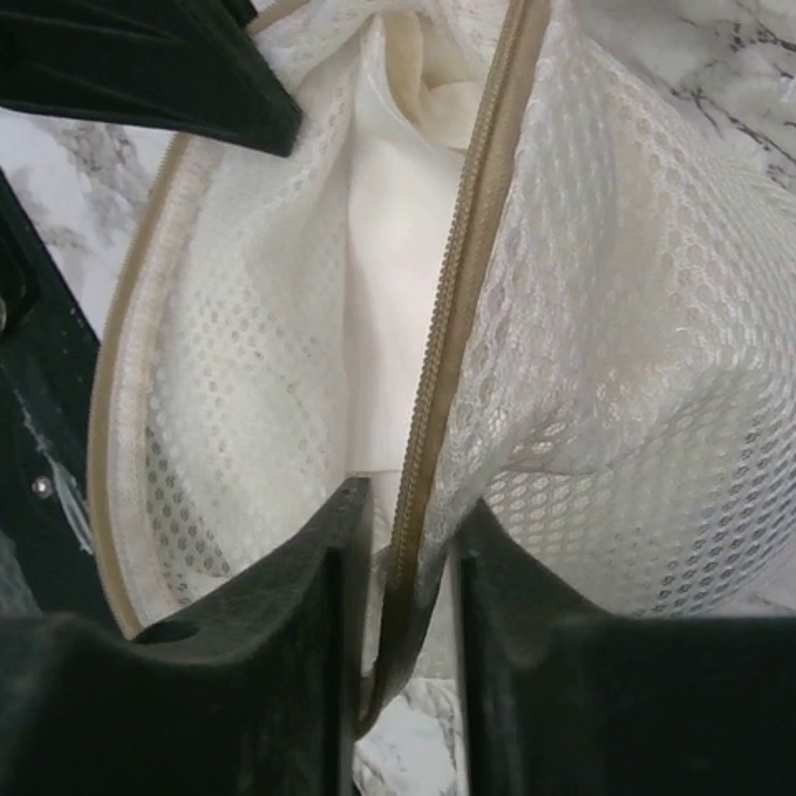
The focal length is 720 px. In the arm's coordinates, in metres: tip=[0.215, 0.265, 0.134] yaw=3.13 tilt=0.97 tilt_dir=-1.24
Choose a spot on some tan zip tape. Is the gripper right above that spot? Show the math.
Tan zip tape: pixel (461, 315)
Where the gripper would land: (567, 457)
Offset right in the image ~ 0.028 m, ignoring height (the point only appears left of the landing spot because of the viewpoint)
Offset up in the image ~ 0.030 m
Image right, in the arm's axes = (cos(yaw), sin(yaw)) = (cos(3.13), sin(3.13)) = (-1.000, 0.012)
Image up, in the arm's axes = (-sin(yaw), cos(yaw)) = (-0.012, -1.000)
Move = offset right * image right + offset up * image up = 0.028 * (-1.000, 0.012) + 0.030 * (-0.012, -1.000) = (-0.028, -0.030) m
Goal = tip + move = (0.215, 0.265) + (-0.028, -0.030) = (0.187, 0.235) m
Distance to move = sqrt((-0.028)**2 + (-0.030)**2) = 0.041 m
Lined up (within 0.02 m)? 0.041 >= 0.02, so no
